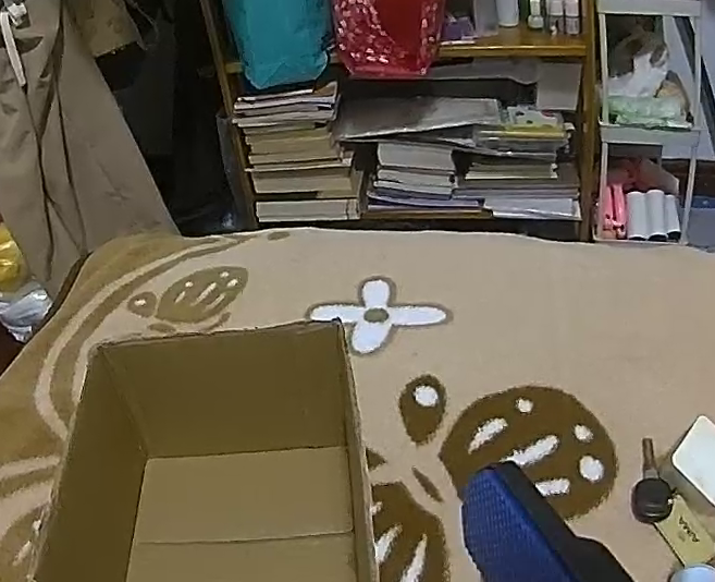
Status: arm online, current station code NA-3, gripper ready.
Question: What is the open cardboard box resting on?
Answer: The box is on a beige and brown patterned blanket.

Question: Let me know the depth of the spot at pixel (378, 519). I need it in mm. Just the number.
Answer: 394

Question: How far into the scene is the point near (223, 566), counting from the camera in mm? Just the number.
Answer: 363

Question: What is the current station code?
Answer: NA-3

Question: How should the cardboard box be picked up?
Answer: Grip one of its side walls gently.

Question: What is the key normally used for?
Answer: It is normally used to open a lock or start a vehicle.

